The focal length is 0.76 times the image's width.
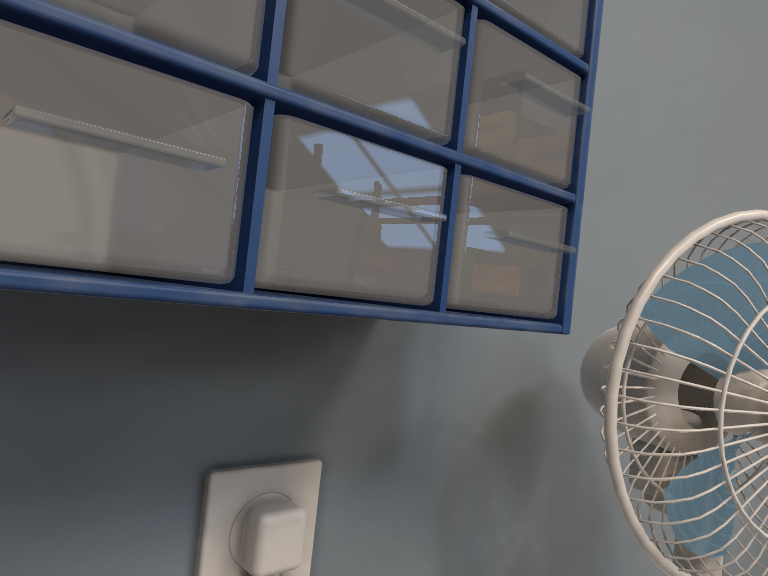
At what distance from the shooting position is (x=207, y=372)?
1.199ft

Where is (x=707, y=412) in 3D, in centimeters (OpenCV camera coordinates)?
(27.6, 10.6, 50.5)

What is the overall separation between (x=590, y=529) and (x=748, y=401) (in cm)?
34.2

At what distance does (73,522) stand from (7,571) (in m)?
0.04

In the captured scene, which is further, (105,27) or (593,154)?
(593,154)

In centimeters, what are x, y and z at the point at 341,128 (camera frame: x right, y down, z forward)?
(-1.7, -6.2, 23.1)

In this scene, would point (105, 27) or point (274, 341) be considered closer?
point (105, 27)

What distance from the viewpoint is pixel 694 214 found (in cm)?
80.7

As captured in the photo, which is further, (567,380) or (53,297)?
(567,380)

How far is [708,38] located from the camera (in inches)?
31.70

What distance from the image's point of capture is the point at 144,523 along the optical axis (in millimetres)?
345

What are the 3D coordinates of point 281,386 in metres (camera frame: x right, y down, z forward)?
(-0.069, 0.067, 0.400)

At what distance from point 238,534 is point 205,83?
288 millimetres

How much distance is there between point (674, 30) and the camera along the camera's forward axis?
740mm

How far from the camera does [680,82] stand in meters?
0.76

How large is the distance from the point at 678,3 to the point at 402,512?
0.70m

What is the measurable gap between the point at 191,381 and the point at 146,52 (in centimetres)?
22.7

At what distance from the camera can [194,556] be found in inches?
14.43

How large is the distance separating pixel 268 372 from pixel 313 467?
7.5cm

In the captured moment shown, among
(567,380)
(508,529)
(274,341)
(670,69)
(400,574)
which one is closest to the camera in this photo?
(274,341)

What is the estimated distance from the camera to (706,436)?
17.99 inches

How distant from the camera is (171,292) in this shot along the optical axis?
0.18 m

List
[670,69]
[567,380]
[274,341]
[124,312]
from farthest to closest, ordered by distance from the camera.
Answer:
[670,69] → [567,380] → [274,341] → [124,312]
